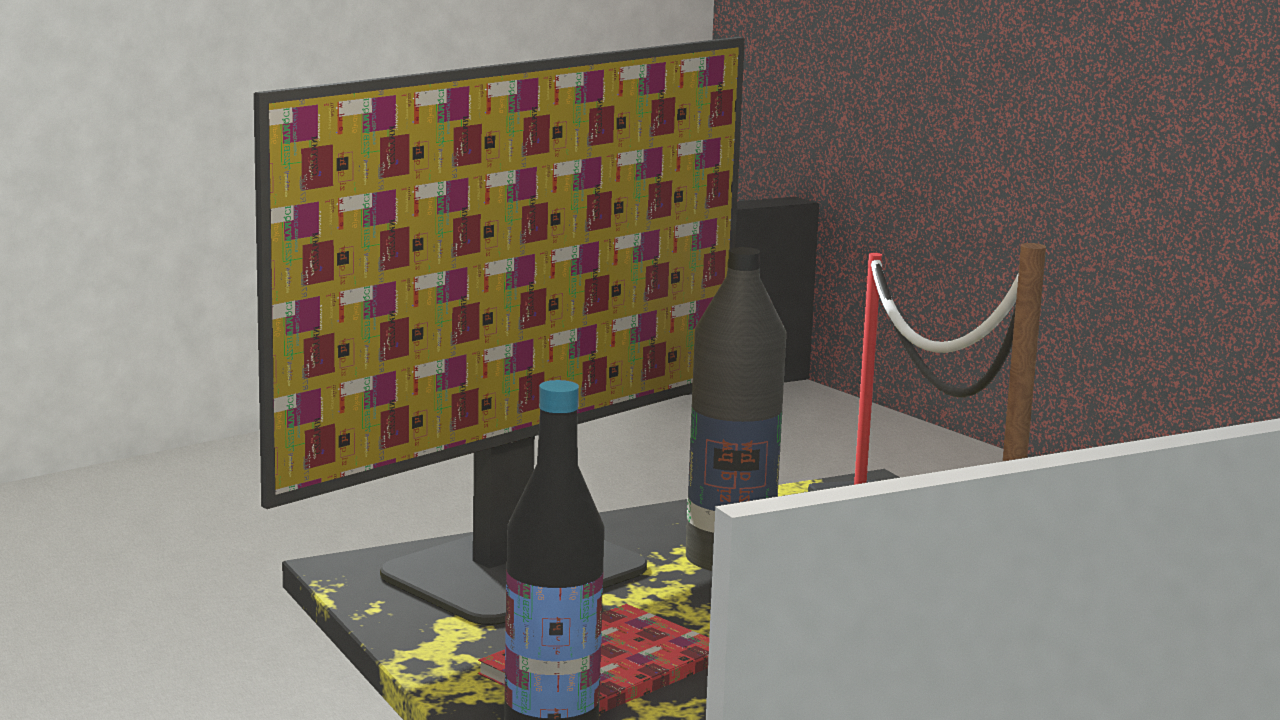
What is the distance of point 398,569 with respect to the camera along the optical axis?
2.06 meters

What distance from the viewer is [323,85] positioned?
1.79 m

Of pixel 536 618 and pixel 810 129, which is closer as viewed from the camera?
pixel 536 618

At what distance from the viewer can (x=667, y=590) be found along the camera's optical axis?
6.736ft

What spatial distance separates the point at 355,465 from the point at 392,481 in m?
2.60

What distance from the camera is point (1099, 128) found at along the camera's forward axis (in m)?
4.47

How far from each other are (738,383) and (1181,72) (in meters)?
2.52

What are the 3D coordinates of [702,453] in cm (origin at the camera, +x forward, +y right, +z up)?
(208.0, 6.0, -9.0)

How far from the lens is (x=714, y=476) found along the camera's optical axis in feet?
6.81

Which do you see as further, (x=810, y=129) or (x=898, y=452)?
(x=810, y=129)

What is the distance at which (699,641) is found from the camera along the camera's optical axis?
1910 mm

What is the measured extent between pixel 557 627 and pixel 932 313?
131.41 inches

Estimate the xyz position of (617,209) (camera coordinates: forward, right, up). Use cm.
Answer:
(206.2, -2.1, 14.3)

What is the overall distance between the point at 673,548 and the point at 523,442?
0.21 m

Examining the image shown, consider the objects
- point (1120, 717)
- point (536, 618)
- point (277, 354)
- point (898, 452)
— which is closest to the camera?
point (1120, 717)

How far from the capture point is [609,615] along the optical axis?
1.96m

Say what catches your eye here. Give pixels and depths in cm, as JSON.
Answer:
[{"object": "monitor", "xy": [484, 273], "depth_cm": 196.0}]

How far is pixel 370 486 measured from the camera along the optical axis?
4.45 meters
